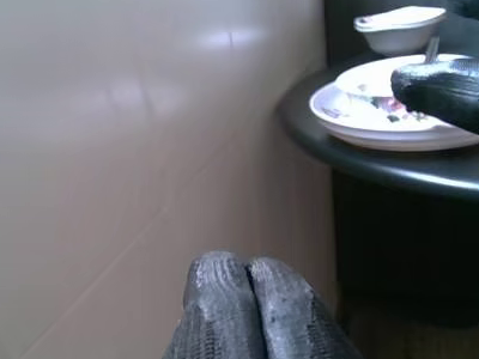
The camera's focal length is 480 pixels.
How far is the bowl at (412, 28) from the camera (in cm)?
71.7
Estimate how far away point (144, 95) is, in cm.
37.5
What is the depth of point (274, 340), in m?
0.067
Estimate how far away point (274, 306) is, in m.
0.073
